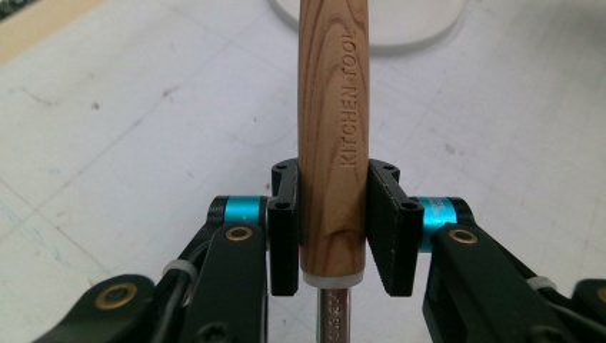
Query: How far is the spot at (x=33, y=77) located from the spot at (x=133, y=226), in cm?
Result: Straight line: 16.3 centimeters.
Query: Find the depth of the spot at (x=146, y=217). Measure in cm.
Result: 20.7 centimeters from the camera.
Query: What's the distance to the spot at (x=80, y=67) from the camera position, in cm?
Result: It's 25.9 centimeters away.
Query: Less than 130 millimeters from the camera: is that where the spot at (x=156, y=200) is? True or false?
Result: false
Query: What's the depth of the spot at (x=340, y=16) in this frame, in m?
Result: Approximately 0.087 meters.
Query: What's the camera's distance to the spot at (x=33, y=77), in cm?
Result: I'd estimate 25.0 centimeters.
